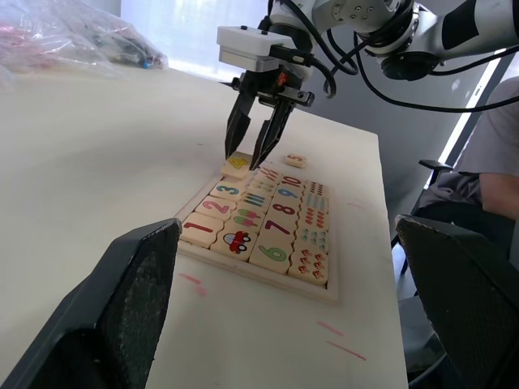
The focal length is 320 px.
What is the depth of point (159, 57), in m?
0.805
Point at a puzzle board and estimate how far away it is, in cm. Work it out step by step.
Pixel: (262, 224)
Opposite edges: (194, 197), (335, 244)
Apparent size = √((335 - 194)² + (244 - 197)²) = 149 px
Physical size ≈ 12.9 cm
Distance = focal length · physical size / apparent size = 320 · 12.9 / 149 = 27.7 cm
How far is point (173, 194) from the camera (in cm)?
28.0
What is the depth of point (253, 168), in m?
0.352
